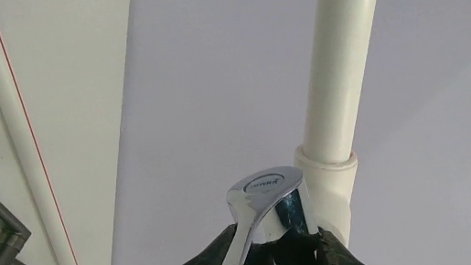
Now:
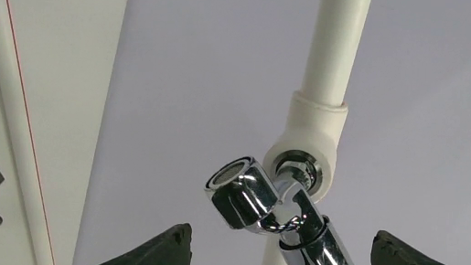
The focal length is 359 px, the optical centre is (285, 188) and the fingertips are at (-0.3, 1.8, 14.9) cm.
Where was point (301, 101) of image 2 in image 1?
[304, 162]
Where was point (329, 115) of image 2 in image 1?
[337, 174]
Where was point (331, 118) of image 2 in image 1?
[340, 176]
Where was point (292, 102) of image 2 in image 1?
[295, 162]
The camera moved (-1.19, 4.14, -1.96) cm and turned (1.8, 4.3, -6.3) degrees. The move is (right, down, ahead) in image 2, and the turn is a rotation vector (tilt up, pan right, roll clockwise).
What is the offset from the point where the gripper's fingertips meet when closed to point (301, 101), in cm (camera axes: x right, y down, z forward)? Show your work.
In image 1: (304, 162)
Lens distortion: small
With the camera's turn undone = (304, 162) rotated by (-1.8, -4.3, 6.3) degrees = (279, 174)
Shift in y = 174 - 101 = 73 px
Pixels from centre = 174 - 188 = -14 px
Depth = (focal length * move down - pixels from centre * move ahead) / shift = (359 * 4.14 - (-14) * (-1.96)) / 73 = (1486.26 - 27.44) / 73 = 1458.82 / 73 = 20.0 cm
Right of the camera = (x - centre x) * depth / focal length = (301 - 285) * 20.0 / 359 = 0.9 cm
Down from the camera = (y - centre y) * depth / focal length = (101 - 188) * 20.0 / 359 = -4.8 cm
Offset = (right, down, depth) - fingertips = (0.9, -4.8, 20.0) - (-0.3, 1.8, 14.9) = (1.2, -6.6, 5.1) cm
Between the fingers? no
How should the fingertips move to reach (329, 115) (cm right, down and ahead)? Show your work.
In image 1: (337, 174)
Lens distortion: small
With the camera's turn undone = (337, 174) rotated by (-1.8, -4.3, 6.3) degrees = (310, 190)
Shift in y = 190 - 115 = 75 px
Pixels from centre = 190 - 188 = 2 px
Depth = (focal length * move down - pixels from centre * move ahead) / shift = (359 * 4.14 - 2 * (-1.96)) / 75 = (1486.26 - (-3.92)) / 75 = 1490.18 / 75 = 19.9 cm
Right of the camera = (x - centre x) * depth / focal length = (329 - 285) * 19.9 / 359 = 2.4 cm
Down from the camera = (y - centre y) * depth / focal length = (115 - 188) * 19.9 / 359 = -4.0 cm
Offset = (right, down, depth) - fingertips = (2.4, -4.0, 19.9) - (-0.3, 1.8, 14.9) = (2.7, -5.8, 5.0) cm
Between the fingers? no
